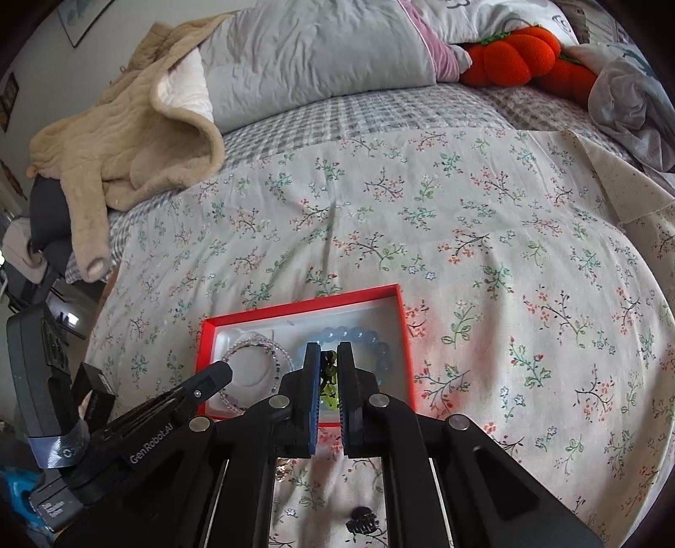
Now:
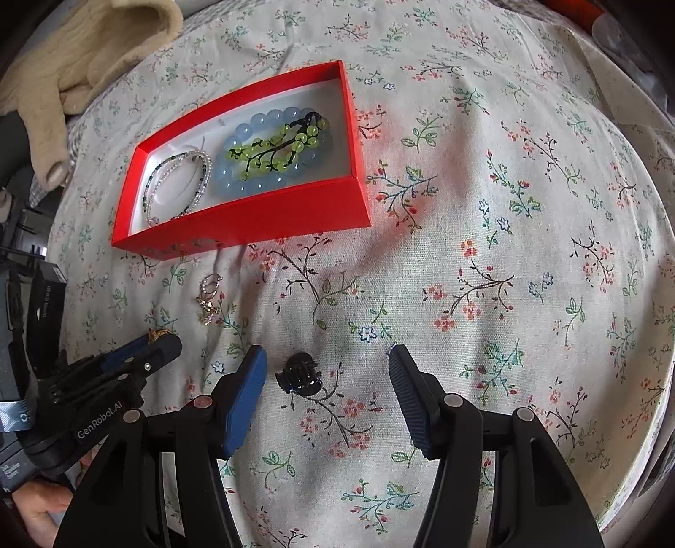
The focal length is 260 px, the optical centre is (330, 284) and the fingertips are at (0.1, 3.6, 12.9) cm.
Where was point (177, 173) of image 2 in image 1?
[249, 359]
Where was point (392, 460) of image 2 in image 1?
out of view
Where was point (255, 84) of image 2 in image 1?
[322, 298]
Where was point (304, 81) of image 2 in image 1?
[365, 298]
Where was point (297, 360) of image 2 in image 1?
[360, 512]
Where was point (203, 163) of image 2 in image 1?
[276, 359]
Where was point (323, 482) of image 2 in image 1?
out of view
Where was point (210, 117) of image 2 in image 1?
[278, 315]
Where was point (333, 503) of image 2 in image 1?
out of view
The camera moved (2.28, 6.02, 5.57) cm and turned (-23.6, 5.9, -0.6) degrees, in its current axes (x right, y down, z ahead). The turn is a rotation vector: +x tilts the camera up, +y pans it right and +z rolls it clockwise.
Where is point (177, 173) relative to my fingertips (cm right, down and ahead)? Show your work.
Same point in image 1: (249, 359)
Lens distortion: too large to triangulate
Depth ≈ 16.0 cm
Right of the camera ≈ -11.7 cm
Down from the camera ≈ -8.5 cm
From the fingertips = (right, down, depth) - fingertips = (-11.7, -8.5, 16.0) - (0.1, 3.6, 12.9) = (-11.8, -12.1, 3.1) cm
Between the fingers? no
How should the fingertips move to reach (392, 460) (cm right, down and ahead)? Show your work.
Same point in image 1: out of view, so can't triangulate
Depth ≈ 12.0 cm
Right of the camera ≈ 3.5 cm
Down from the camera ≈ 10.0 cm
From the fingertips = (right, down, depth) - fingertips = (3.5, 10.0, 12.0) - (0.1, 3.6, 12.9) = (3.4, 6.4, -0.9) cm
Between the fingers? no
